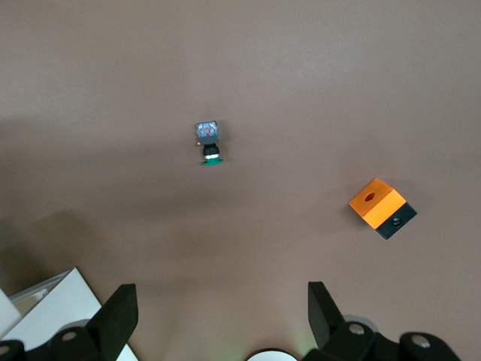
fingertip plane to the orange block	334 mm.
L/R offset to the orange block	249 mm to the right.
